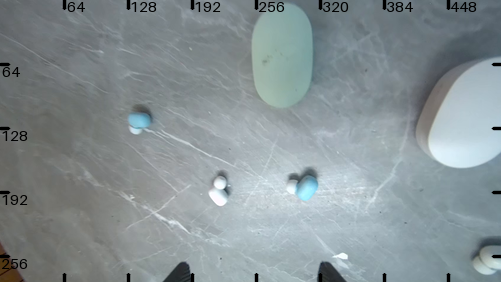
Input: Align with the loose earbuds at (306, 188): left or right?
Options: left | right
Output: right
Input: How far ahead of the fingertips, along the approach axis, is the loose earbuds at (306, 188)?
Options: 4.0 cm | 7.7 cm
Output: 7.7 cm
